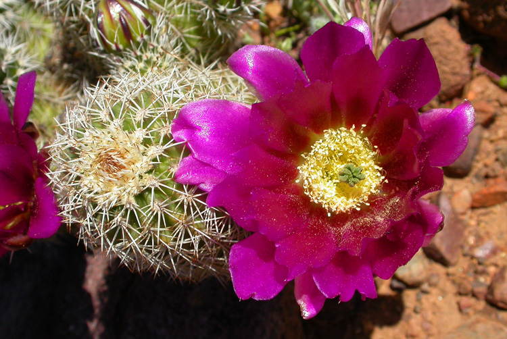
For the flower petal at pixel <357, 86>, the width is 0.5 inches.
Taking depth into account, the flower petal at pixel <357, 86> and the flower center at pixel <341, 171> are 1.0 inches apart.
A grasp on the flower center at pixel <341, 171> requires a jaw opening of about 0.8 inches.
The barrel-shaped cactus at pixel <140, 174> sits 6.2 inches from the camera.
